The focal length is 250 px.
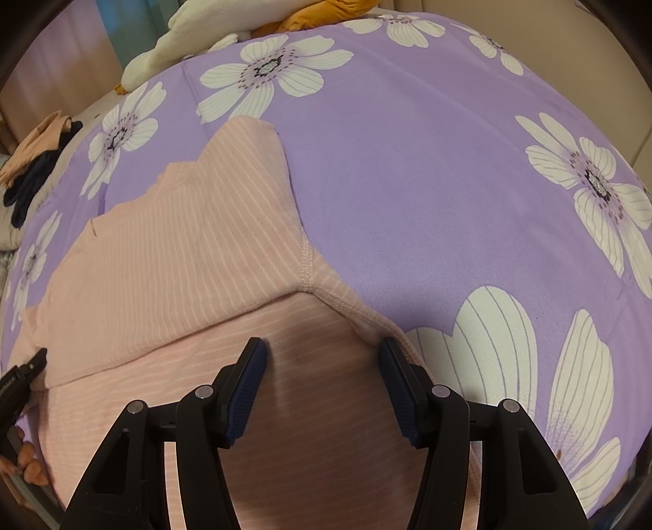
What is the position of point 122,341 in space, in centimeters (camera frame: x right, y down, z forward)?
(-13.3, 4.0, 12.1)

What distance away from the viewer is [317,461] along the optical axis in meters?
0.088

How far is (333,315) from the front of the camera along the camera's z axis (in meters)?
0.116

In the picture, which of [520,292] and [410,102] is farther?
[410,102]

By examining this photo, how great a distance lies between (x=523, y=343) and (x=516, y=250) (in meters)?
0.057

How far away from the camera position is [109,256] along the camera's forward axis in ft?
0.534

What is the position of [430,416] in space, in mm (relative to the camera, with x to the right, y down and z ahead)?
(34, 44, 67)

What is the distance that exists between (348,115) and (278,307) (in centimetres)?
18.2

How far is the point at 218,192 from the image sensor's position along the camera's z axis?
0.150 m

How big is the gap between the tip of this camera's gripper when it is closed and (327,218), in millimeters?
75

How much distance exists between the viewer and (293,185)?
0.544 ft

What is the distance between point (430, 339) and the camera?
4.24 inches

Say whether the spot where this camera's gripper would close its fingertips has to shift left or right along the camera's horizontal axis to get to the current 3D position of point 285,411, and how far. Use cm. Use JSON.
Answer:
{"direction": "left", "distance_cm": 1.9}

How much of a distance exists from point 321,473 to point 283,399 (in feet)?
0.128

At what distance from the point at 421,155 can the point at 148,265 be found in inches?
8.43

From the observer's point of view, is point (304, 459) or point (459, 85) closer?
point (304, 459)

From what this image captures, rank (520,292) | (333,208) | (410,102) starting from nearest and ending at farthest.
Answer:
(520,292) → (333,208) → (410,102)

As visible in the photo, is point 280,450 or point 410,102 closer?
point 280,450

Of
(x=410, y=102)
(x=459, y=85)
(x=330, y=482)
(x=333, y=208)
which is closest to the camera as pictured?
(x=330, y=482)

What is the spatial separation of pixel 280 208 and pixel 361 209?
4.8 centimetres

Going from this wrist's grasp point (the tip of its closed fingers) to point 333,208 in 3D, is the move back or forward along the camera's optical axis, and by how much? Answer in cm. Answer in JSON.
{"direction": "forward", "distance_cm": 2.1}

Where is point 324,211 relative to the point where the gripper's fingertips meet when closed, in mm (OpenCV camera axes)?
(-2, -78, 21)

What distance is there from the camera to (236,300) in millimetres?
122

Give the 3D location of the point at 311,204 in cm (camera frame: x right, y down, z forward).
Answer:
(-0.9, -4.8, 15.5)

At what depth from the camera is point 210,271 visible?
13.0 centimetres

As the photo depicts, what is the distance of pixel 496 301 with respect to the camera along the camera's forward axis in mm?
110

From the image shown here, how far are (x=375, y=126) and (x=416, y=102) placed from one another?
2.67 inches
